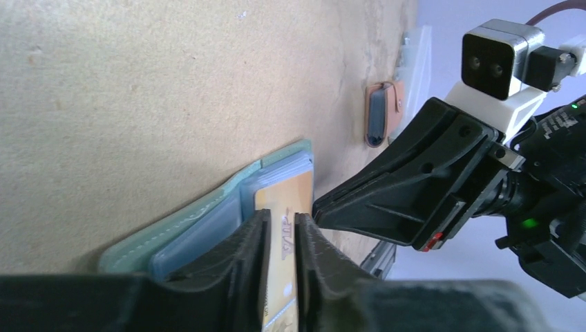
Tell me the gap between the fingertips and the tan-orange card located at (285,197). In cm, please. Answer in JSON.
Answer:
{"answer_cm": 3.0}
